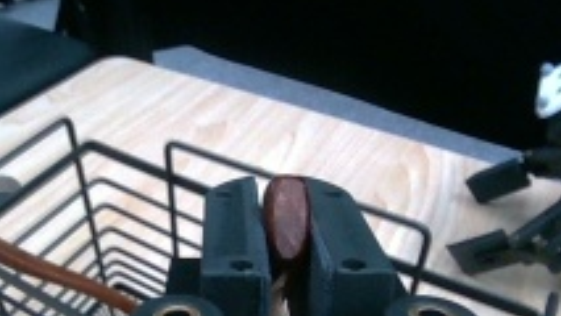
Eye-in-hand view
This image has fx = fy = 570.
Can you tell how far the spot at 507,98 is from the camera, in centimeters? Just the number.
118
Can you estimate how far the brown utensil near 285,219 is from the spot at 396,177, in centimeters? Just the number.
39
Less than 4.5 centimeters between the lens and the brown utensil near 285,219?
No.
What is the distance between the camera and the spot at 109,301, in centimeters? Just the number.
23
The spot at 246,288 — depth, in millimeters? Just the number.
77
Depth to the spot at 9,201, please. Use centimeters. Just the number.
23
